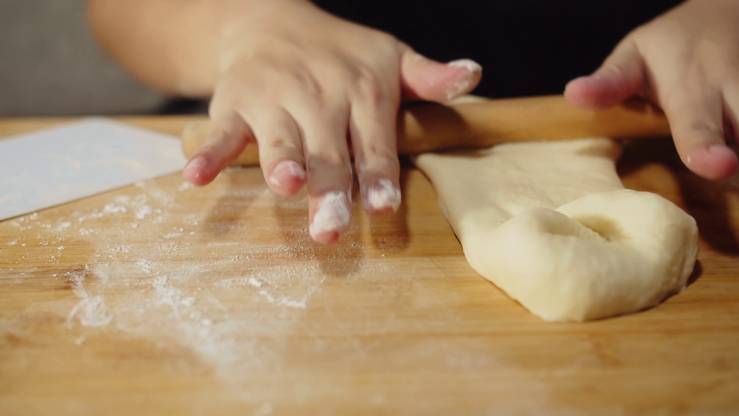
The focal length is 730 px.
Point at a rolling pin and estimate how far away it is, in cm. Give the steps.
Position in the image: (496, 125)
Edges: (185, 140), (662, 118)
Apparent size = √((662 − 185)² + (140 − 118)²) = 478 px
True size ≈ 24.3 cm
Depth = focal length × true size ÷ apparent size = 730 × 24.3 ÷ 478 = 37.1 cm
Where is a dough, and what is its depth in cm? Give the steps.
Position in the image: (563, 227)
Edges: (414, 160), (687, 276)
Apparent size = √((687 − 414)² + (276 − 160)²) = 297 px
True size ≈ 11.3 cm
Depth = focal length × true size ÷ apparent size = 730 × 11.3 ÷ 297 = 27.8 cm
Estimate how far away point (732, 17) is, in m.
0.37
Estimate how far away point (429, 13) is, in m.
0.47
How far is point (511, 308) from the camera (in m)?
0.27
